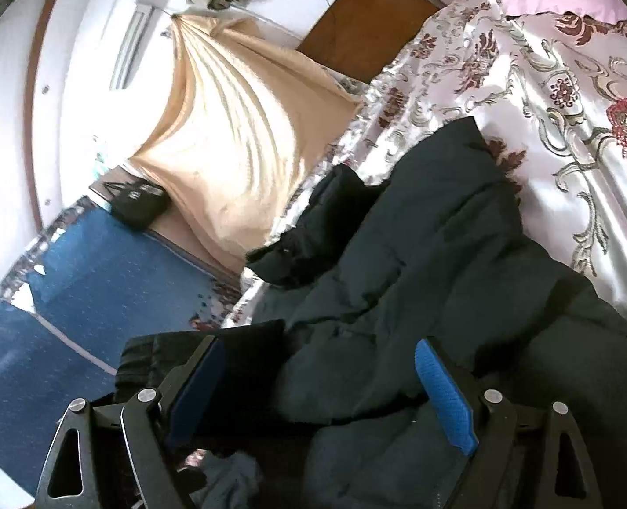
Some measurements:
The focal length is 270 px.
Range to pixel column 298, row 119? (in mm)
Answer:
1188 millimeters.
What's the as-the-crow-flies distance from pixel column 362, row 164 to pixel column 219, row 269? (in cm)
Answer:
122 centimeters.
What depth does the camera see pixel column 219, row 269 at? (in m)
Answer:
1.54 meters.
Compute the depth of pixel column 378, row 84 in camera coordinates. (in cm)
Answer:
106 centimeters.
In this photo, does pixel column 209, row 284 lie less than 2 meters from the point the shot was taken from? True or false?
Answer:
True.
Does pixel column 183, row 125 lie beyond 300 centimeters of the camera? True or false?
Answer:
False.
